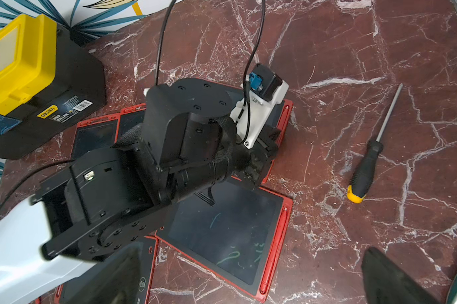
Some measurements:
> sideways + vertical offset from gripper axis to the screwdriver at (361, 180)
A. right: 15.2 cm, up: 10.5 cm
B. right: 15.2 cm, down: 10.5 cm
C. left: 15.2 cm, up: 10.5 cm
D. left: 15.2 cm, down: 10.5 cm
B. right: 15.2 cm, down: 10.5 cm
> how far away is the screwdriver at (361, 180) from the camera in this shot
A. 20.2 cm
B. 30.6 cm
B. 30.6 cm
